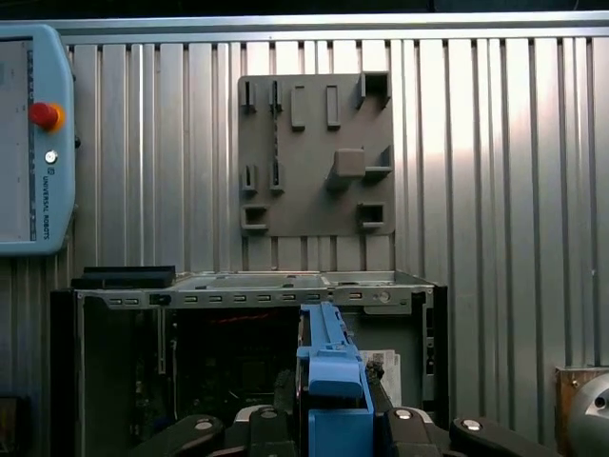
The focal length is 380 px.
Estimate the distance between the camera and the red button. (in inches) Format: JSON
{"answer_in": 17.7}
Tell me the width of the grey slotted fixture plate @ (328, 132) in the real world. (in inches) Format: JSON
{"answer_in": 7.9}
